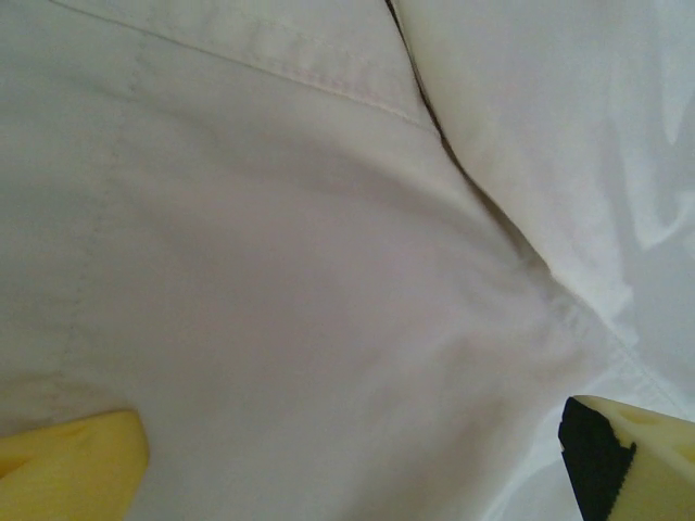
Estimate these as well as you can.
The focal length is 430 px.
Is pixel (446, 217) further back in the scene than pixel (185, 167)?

yes

